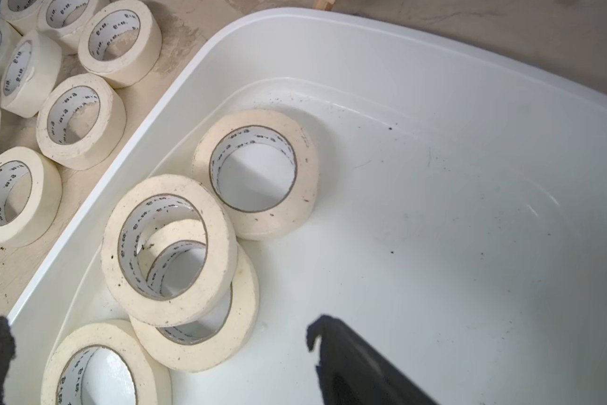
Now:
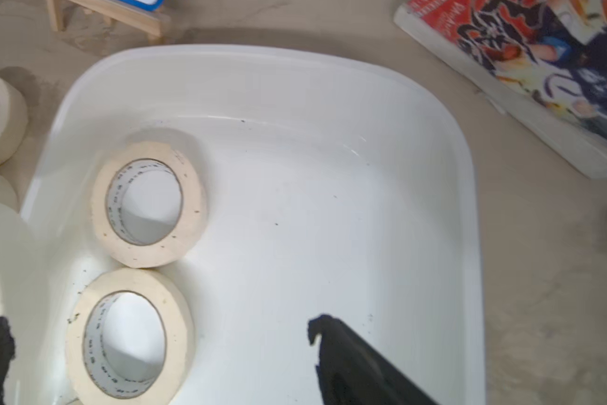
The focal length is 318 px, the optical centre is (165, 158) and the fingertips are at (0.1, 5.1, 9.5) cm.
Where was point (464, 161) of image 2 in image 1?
out of view
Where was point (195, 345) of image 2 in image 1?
[254, 329]
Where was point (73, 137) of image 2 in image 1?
[199, 82]
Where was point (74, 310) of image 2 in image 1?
[150, 240]
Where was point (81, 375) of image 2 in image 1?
[137, 300]
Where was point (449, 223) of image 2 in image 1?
out of view
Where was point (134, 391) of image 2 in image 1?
[181, 339]
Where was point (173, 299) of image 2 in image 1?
[250, 274]
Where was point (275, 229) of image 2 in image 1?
[388, 255]
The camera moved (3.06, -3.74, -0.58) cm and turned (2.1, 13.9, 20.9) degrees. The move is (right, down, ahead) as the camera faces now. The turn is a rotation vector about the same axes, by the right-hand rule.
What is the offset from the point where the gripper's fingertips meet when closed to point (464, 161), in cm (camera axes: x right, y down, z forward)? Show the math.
In image 1: out of view, so can't triangulate
Depth by eye ≈ 21.0 cm
Right of the camera ≈ 19.9 cm
Down from the camera ≈ 0.2 cm
Offset = (right, down, depth) - fingertips = (19.9, 0.2, 21.0) - (0.1, 5.1, 9.5) = (19.8, -4.9, 11.5) cm
Between the fingers? no
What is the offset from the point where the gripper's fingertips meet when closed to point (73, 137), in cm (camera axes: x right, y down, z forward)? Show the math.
In image 1: (199, 82)
Lens distortion: small, but non-square pixels can throw off triangulation
Depth by eye ≈ 32.4 cm
Right of the camera = (x - centre x) × depth / focal length = (73 - 165) × 32.4 / 318 = -9.4 cm
Down from the camera = (y - centre y) × depth / focal length = (137 - 158) × 32.4 / 318 = -2.1 cm
Offset = (right, down, depth) - fingertips = (-9.4, -2.1, 32.4) - (0.1, 5.1, 9.5) = (-9.5, -7.2, 22.9) cm
Between the fingers? no
